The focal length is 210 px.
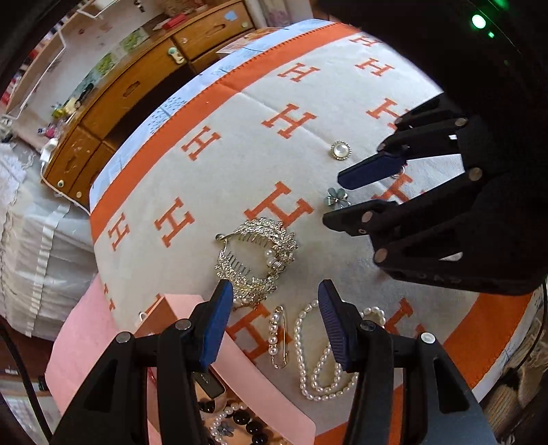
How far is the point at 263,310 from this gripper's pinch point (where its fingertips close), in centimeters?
4.7

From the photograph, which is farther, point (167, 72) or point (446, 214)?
point (167, 72)

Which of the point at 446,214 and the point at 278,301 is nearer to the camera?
the point at 446,214

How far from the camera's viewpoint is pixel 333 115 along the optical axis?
0.199m

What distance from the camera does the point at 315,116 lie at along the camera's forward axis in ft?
0.673

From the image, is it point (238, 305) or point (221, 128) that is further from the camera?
point (221, 128)

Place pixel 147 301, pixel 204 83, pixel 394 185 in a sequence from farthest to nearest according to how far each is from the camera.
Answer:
pixel 204 83 → pixel 147 301 → pixel 394 185

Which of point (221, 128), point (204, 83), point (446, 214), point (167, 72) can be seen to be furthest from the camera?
point (167, 72)

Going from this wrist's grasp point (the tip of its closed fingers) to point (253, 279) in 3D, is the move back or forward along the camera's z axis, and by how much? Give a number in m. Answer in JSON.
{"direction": "forward", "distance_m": 0.033}

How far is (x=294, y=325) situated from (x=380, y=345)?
4.00 inches

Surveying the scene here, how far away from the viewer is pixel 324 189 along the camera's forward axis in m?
0.180

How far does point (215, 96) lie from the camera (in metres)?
0.266

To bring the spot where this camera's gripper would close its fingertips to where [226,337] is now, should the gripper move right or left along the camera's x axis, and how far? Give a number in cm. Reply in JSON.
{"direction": "left", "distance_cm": 4.0}

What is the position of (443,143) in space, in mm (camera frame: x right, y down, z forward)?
(99, -52, 84)

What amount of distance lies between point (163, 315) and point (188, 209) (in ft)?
0.375

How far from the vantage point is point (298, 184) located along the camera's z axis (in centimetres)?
18.8

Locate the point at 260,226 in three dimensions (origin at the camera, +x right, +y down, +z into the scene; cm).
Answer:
(-1.1, -0.6, 18.4)

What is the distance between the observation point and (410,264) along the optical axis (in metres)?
0.068

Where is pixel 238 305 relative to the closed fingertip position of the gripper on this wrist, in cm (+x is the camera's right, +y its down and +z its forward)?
(-3.0, 2.8, 4.2)

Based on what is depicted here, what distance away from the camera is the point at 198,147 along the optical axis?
0.240 meters

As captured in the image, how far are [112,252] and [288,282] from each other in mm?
256

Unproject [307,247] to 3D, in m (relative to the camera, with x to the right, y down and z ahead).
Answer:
(0.028, 0.012, 0.170)

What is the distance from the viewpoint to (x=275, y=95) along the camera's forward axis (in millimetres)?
231

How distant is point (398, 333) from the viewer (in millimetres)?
131

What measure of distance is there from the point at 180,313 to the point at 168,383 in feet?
0.324

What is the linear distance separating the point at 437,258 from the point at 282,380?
151 mm

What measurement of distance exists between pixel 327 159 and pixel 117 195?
31.4cm
